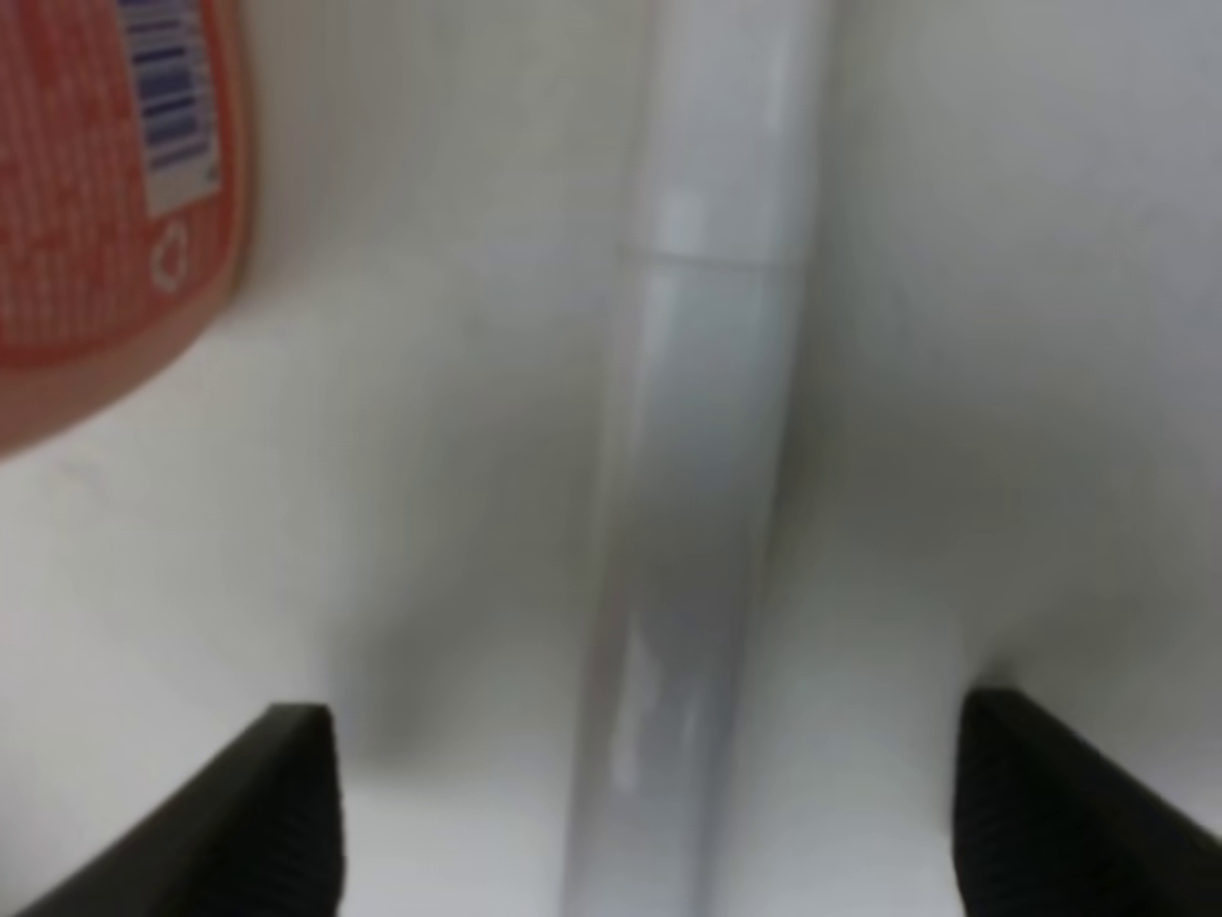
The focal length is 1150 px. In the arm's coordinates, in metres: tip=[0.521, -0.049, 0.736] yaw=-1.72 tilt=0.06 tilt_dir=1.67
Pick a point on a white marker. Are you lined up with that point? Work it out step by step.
White marker: pixel (707, 478)
Spot straight below the gripper: (657, 706)
Gap right in the image ~ 0.005 m
Gap up in the image ~ 0.027 m
Image right, in the arm's axes = (cos(yaw), sin(yaw)) = (cos(-1.72), sin(-1.72)) = (-0.149, -0.989)
Image up, in the arm's axes = (-sin(yaw), cos(yaw)) = (0.989, -0.149)
Move = gap right * image right + gap up * image up = 0.005 * (-0.149, -0.989) + 0.027 * (0.989, -0.149) = (0.026, -0.009) m
New position = tip + move = (0.521, -0.049) + (0.026, -0.009) = (0.547, -0.058) m
Distance to move = sqrt(0.026**2 + (-0.009)**2) = 0.028 m
Lined up (within 0.02 m)? 0.028 >= 0.02, so no
